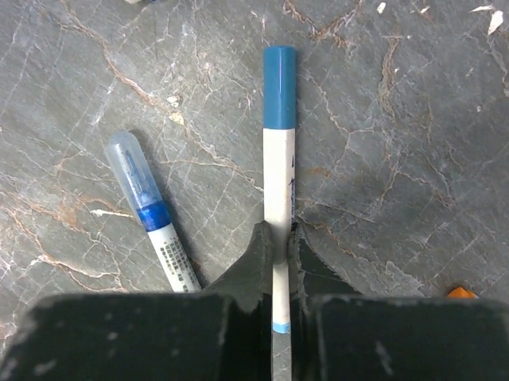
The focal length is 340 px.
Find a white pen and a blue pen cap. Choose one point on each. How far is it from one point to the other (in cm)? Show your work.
White pen: pixel (126, 156), depth: about 14.1 cm
Blue pen cap: pixel (277, 55), depth: about 12.5 cm
Offset in the image plane: about 7.2 cm
Depth offset = 14.1 - 12.5 = 1.6 cm
Distance = sqrt(offset in the image plane^2 + depth offset^2) = sqrt(7.2^2 + 1.6^2) = 7.4 cm
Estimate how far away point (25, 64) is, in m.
0.14
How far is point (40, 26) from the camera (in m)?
0.14
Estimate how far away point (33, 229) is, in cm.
16.4
